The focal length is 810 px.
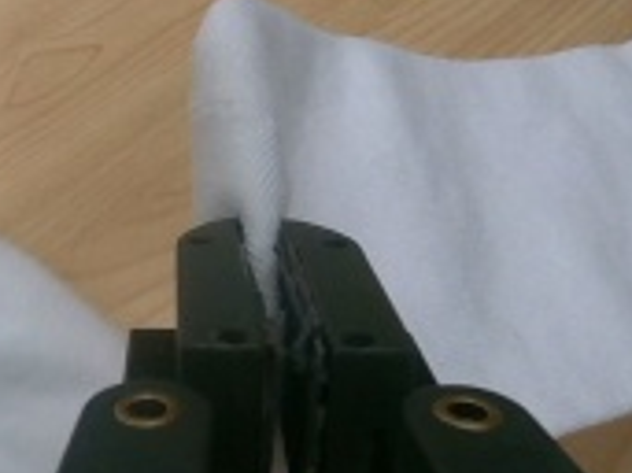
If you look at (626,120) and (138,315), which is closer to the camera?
(138,315)

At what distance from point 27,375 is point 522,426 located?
99mm

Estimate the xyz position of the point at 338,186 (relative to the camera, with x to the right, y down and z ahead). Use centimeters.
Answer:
(0.4, -0.9, 16.0)

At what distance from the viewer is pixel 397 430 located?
0.078 meters

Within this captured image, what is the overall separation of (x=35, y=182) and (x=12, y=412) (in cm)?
6.9

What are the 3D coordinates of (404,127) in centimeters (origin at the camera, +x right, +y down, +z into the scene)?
(1.7, -2.2, 17.1)

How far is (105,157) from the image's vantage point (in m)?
0.196

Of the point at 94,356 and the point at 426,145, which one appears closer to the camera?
the point at 94,356

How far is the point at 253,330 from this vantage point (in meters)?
0.087

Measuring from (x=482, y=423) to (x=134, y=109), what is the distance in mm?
152

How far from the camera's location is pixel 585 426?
0.154 m

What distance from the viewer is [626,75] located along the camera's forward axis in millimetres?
206

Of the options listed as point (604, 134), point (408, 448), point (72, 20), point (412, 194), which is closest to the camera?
point (408, 448)

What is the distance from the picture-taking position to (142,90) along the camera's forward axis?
0.209 meters

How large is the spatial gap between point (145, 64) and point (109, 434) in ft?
0.525

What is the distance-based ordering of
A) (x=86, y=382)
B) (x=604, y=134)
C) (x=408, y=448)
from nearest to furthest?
1. (x=408, y=448)
2. (x=86, y=382)
3. (x=604, y=134)

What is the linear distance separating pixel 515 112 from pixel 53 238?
0.358 feet

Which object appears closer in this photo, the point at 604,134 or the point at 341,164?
the point at 341,164

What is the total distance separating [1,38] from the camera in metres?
0.216

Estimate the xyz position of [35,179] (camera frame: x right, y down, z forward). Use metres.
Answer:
(-0.068, -0.014, 0.190)

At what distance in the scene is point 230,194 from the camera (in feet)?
0.432

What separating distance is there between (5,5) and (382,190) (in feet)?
0.427

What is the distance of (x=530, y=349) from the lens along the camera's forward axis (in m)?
0.159
